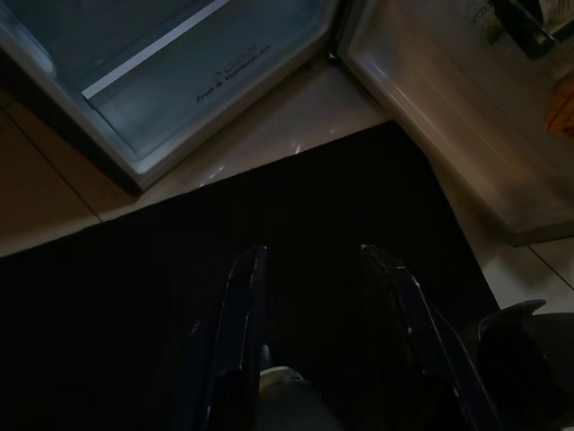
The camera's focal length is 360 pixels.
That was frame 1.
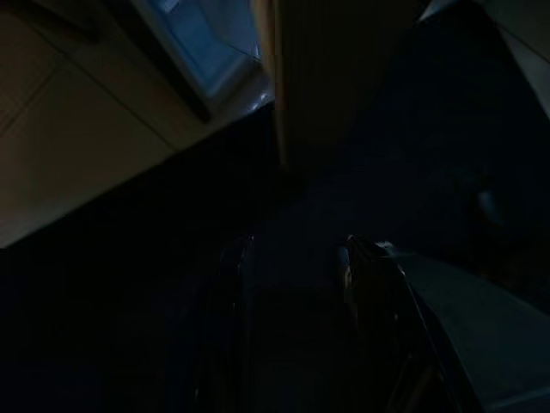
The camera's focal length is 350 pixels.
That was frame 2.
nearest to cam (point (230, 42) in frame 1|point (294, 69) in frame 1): point (230, 42) in frame 1
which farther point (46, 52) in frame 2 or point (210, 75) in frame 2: point (46, 52) in frame 2
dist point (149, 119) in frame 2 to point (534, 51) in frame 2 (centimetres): 80
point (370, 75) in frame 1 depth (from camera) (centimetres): 74
